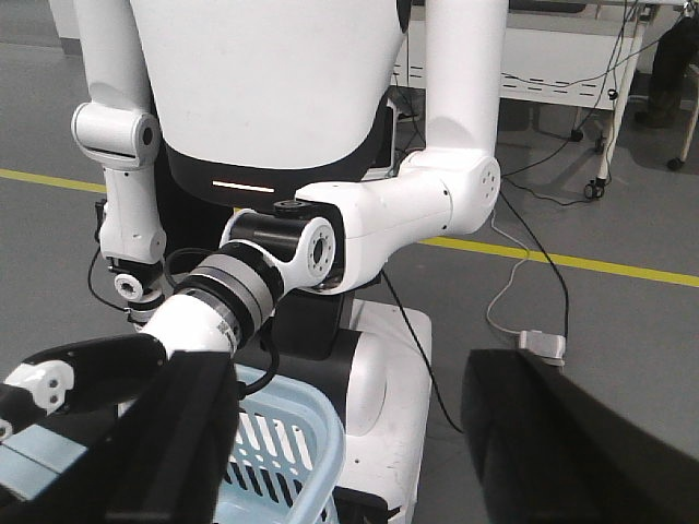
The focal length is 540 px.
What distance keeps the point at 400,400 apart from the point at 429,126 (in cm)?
59.0

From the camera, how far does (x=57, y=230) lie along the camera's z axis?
6.447 ft

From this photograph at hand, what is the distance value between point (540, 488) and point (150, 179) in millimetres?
816

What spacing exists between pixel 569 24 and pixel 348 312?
1598 mm

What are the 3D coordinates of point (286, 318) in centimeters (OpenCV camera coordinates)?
(-11.6, 13.4, 98.6)

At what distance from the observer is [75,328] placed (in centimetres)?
157.5

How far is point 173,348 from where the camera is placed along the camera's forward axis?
12.84 inches

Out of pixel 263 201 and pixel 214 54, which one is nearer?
pixel 214 54

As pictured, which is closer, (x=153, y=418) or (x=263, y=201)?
(x=153, y=418)

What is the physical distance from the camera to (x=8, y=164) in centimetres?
235.9

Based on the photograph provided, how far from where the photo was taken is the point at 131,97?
0.74 metres

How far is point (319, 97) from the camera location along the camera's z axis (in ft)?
1.87

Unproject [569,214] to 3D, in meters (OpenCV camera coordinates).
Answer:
(0.865, -0.122, 2.134)

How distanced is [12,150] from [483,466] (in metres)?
2.87

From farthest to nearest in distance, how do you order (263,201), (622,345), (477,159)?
(622,345), (263,201), (477,159)

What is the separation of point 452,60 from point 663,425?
1.22m

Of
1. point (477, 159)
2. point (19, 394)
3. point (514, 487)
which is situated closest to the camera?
point (514, 487)

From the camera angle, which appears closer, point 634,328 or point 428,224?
point 428,224

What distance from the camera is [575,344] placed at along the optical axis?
1.58m

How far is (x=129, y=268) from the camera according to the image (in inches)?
34.62

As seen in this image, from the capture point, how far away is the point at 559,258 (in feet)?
6.24

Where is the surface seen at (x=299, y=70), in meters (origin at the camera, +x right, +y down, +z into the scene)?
(-0.051, -0.180, 0.553)

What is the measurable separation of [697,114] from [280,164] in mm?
2427
